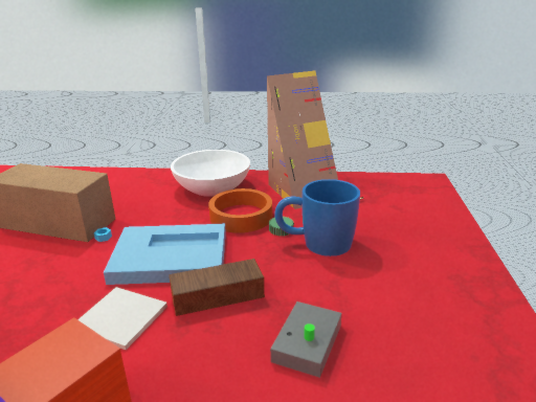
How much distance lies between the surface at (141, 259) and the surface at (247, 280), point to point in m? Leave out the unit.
0.14
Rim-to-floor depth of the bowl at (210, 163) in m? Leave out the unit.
0.04
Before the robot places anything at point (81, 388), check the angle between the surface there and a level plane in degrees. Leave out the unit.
90
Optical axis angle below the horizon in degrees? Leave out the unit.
27
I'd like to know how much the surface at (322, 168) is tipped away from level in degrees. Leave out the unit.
62
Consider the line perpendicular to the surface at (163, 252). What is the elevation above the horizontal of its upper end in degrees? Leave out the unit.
90
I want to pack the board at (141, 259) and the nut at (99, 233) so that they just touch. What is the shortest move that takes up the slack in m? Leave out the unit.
0.02
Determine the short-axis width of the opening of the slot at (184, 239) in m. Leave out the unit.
0.03
